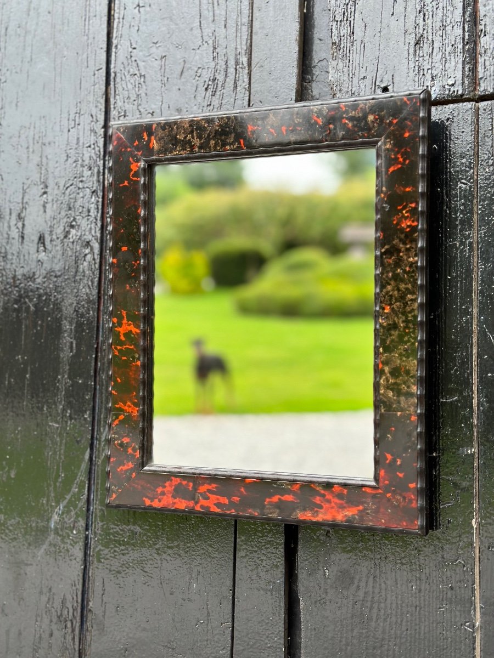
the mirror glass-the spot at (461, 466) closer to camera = The spot at (461, 466)
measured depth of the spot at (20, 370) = 45.1 cm
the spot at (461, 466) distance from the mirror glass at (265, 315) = 73.5 cm
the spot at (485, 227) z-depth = 42.9 cm
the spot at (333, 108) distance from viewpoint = 43.0 cm
